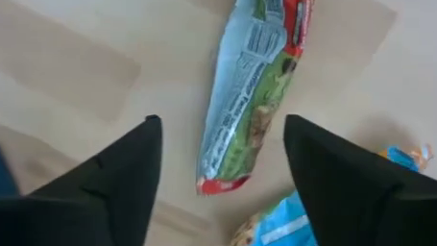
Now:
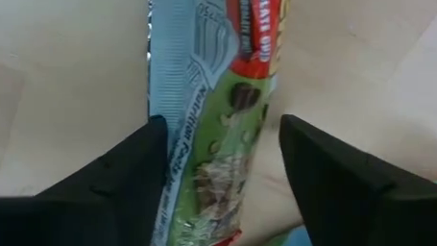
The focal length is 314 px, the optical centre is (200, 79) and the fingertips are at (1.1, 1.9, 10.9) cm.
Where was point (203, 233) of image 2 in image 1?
[244, 158]
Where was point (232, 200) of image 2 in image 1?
[265, 136]
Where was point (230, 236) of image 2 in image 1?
[246, 176]
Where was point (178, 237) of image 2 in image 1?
[230, 158]
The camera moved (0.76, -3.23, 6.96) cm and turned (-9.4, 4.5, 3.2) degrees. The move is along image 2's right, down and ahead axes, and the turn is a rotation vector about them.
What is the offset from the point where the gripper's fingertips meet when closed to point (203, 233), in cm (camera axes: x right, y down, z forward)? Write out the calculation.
Same point in image 1: (244, 158)
Lens distortion: small
Without the rotation = (244, 158) rotated by (9.4, -4.5, -3.2) degrees = (221, 103)
Shift in y = 103 - 233 = -130 px
Pixels from centre = 103 - 79 = 24 px
Depth = (focal length × move down - pixels from centre × move ahead) / shift = (314 × (-3.23) - 24 × 6.96) / (-130) = (-1014.22 - 167.04) / (-130) = -1181.26 / (-130) = 9.1 cm
Right of the camera = (x - centre x) × depth / focal length = (203 - 200) × 9.1 / 314 = 0.1 cm
Down from the camera = (y - centre y) × depth / focal length = (233 - 79) × 9.1 / 314 = 4.5 cm
Offset = (right, down, depth) - fingertips = (0.1, 4.5, 9.1) - (1.1, 1.9, 10.9) = (-1.0, 2.6, -1.8) cm
Between the fingers? no
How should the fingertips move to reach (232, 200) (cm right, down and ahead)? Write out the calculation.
Same point in image 1: (265, 136)
Lens distortion: small
Without the rotation = (265, 136) rotated by (9.4, -4.5, -3.2) degrees = (240, 81)
Shift in y = 81 - 200 = -119 px
Pixels from centre = 81 - 79 = 2 px
Depth = (focal length × move down - pixels from centre × move ahead) / shift = (314 × (-3.23) - 2 × 6.96) / (-119) = (-1014.22 - 13.92) / (-119) = -1028.14 / (-119) = 8.6 cm
Right of the camera = (x - centre x) × depth / focal length = (232 - 200) × 8.6 / 314 = 0.9 cm
Down from the camera = (y - centre y) × depth / focal length = (200 - 79) × 8.6 / 314 = 3.3 cm
Offset = (right, down, depth) - fingertips = (0.9, 3.3, 8.6) - (1.1, 1.9, 10.9) = (-0.2, 1.4, -2.3) cm
Between the fingers? maybe
